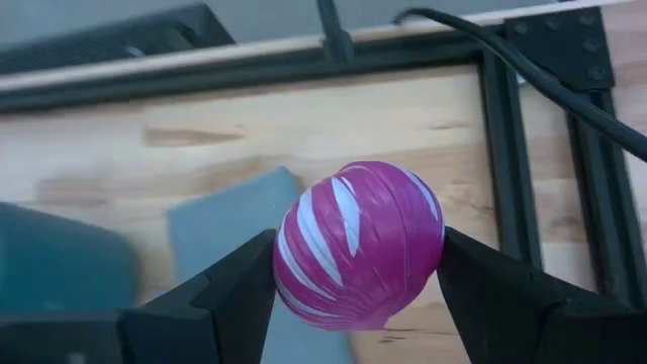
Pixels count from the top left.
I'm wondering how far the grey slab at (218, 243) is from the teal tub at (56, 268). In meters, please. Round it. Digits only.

0.09

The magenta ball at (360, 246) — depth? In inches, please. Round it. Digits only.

3

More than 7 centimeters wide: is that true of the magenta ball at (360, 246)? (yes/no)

No.

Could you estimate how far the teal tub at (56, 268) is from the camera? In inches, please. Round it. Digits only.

8

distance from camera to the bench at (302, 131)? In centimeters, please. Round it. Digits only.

27

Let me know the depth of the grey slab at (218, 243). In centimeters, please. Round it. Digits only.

24

